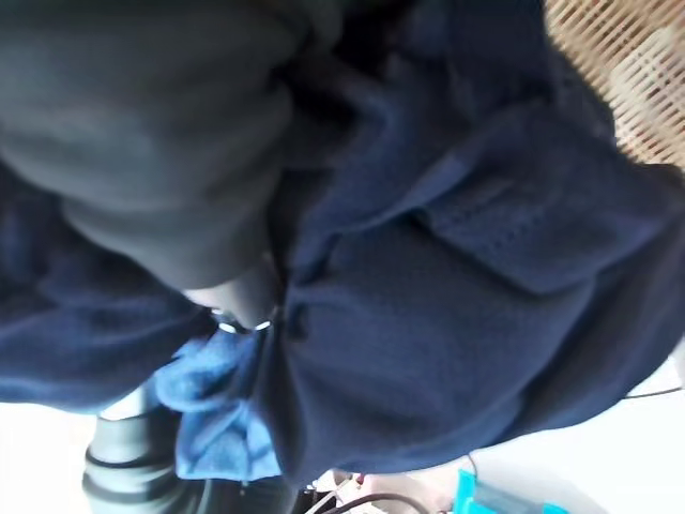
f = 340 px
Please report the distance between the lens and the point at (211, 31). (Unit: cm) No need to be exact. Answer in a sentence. Looking through the camera, the point at (211, 31) is about 7 cm away.
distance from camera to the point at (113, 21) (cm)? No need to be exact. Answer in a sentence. The distance between the lens and the point at (113, 21) is 6 cm.
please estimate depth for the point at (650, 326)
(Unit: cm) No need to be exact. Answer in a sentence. From the viewpoint of this photo, the point at (650, 326) is 12 cm away.
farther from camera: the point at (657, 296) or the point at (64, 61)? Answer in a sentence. Checking the point at (657, 296) against the point at (64, 61), the farther from the camera turns out to be the point at (657, 296).
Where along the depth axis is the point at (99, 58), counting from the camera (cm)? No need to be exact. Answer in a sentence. Along the camera's viewing axis, the point at (99, 58) is 6 cm out.
